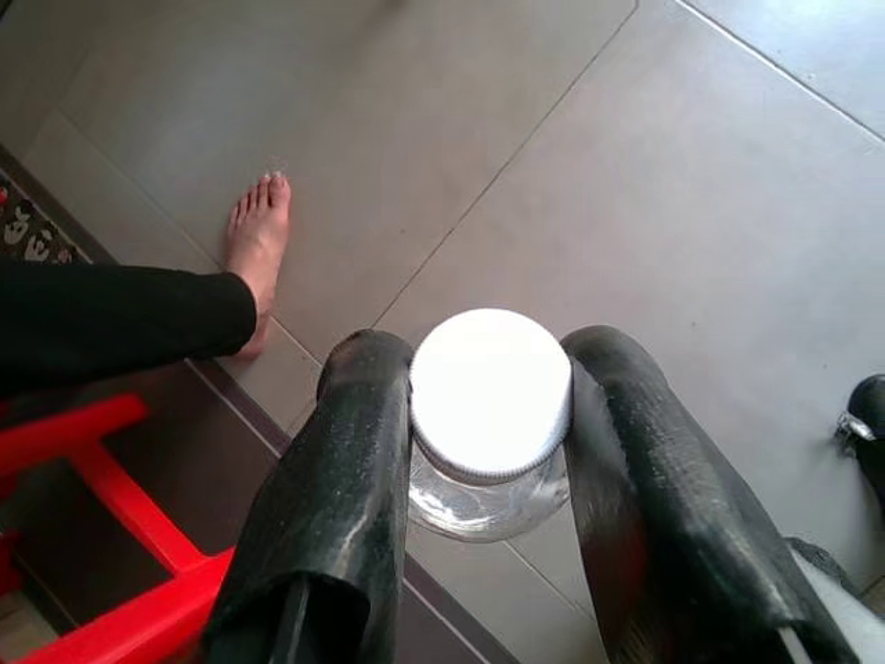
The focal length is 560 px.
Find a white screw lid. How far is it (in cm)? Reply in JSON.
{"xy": [491, 393], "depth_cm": 8.8}
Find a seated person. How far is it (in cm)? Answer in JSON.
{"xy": [257, 249], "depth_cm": 69.5}
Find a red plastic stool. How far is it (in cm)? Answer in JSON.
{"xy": [150, 612], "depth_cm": 53.2}
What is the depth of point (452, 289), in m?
0.676
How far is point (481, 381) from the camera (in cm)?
8.9
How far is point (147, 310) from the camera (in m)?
0.500
